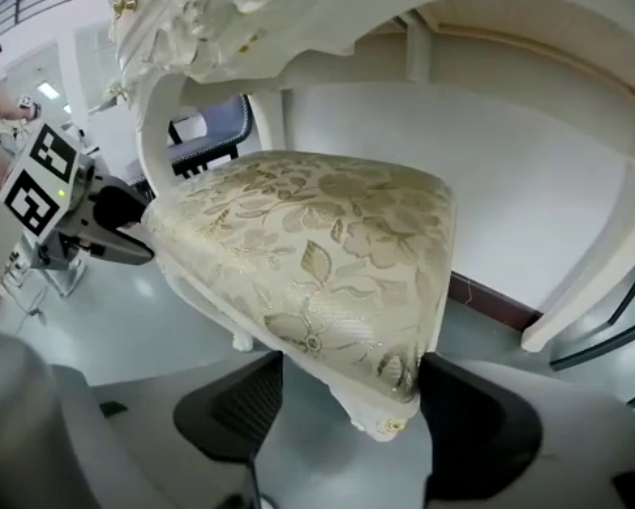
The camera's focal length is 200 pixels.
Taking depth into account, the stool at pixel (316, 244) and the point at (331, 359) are 6.5 centimetres apart.
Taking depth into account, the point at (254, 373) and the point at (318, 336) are 3.6 centimetres apart.
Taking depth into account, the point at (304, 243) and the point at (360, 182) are 7.5 centimetres apart.
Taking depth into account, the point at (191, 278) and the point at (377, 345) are 13.4 centimetres apart.
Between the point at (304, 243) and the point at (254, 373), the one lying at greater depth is the point at (304, 243).
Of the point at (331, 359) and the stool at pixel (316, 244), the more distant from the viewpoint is the stool at pixel (316, 244).
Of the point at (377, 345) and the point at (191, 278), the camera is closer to the point at (377, 345).
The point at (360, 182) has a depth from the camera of 15.3 centimetres.
